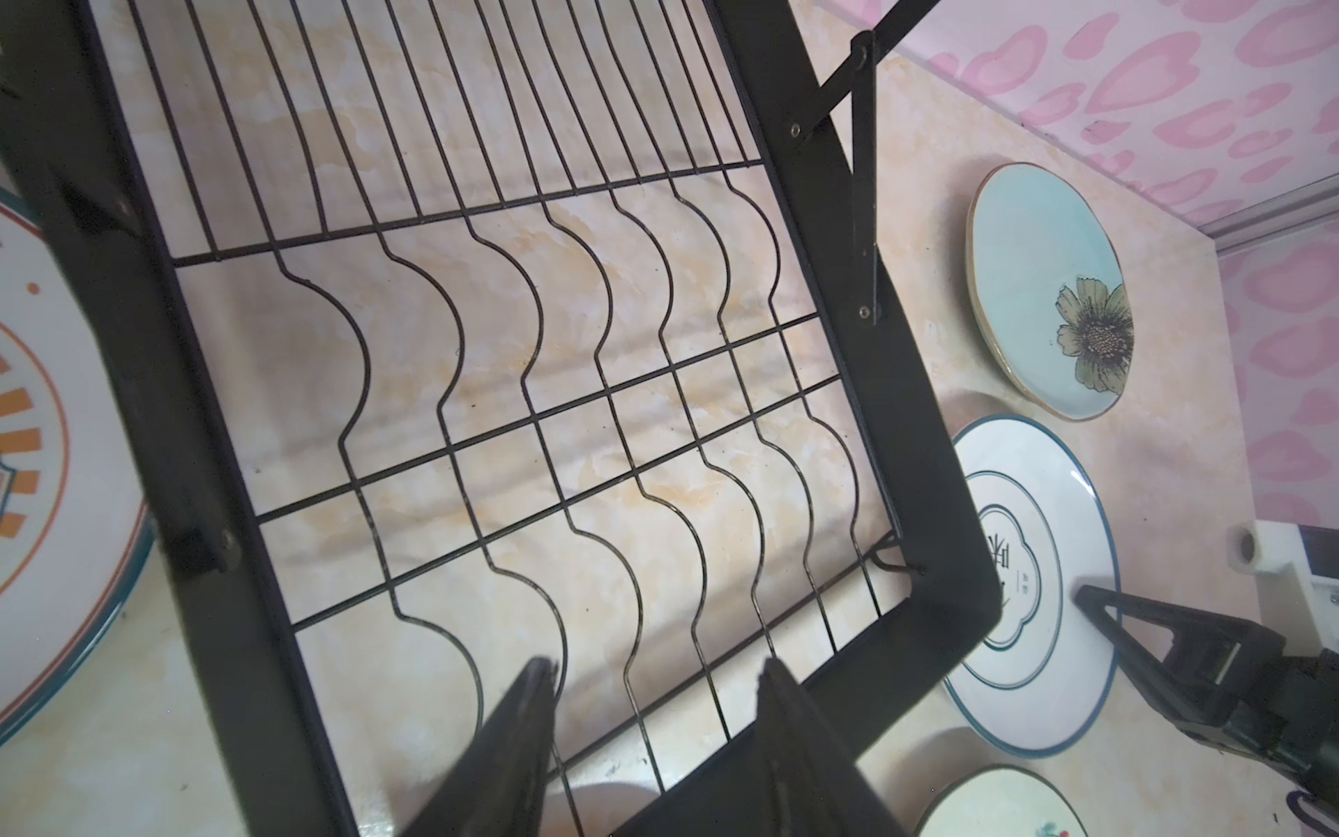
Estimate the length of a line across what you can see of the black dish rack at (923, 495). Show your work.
Physical size ≈ 30.1 cm
Edge pixels: (122, 417), (939, 415)
Size in the image = √((939 − 122)² + (417 − 415)²) = 817 px
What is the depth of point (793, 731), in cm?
7.3
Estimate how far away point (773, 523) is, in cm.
25.6
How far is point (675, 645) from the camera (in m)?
0.228
